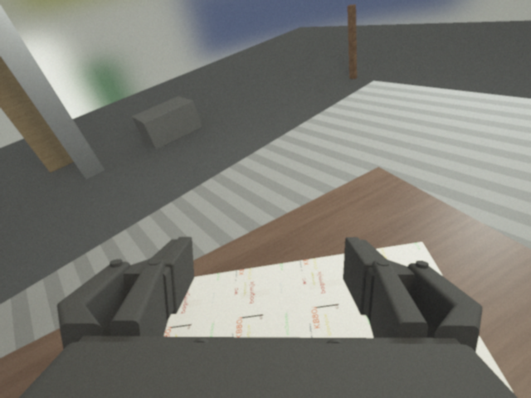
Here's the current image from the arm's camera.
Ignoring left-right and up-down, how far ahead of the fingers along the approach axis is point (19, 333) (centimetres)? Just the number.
11.5
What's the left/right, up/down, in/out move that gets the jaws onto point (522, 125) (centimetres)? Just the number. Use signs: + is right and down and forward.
[+33.7, -6.8, +27.3]
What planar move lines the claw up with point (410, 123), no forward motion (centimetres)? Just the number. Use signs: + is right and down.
[+21.7, -7.1]
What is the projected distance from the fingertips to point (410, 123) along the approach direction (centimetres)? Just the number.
33.6
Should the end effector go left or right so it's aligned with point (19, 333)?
left
